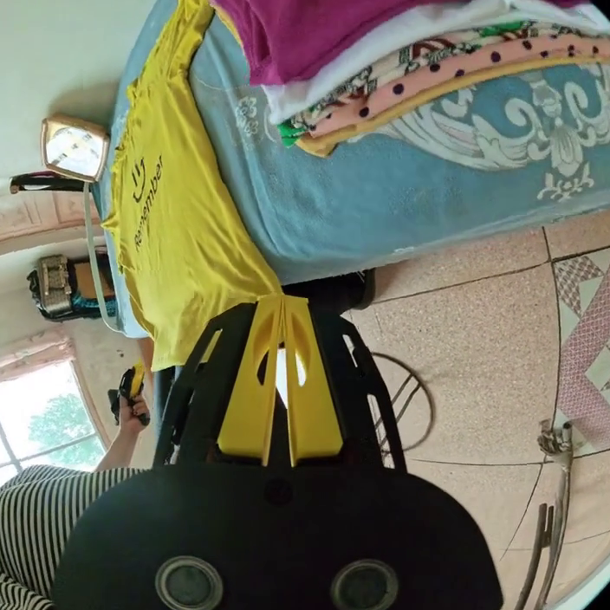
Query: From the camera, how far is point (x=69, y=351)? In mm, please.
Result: around 2011 millimeters
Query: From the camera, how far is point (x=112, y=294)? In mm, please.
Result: around 2024 millimeters
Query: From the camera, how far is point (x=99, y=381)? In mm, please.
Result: around 2339 millimeters
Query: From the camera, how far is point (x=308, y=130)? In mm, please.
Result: around 136 millimeters
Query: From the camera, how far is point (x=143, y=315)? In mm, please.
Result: around 643 millimeters
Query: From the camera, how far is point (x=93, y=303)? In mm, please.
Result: around 1869 millimeters
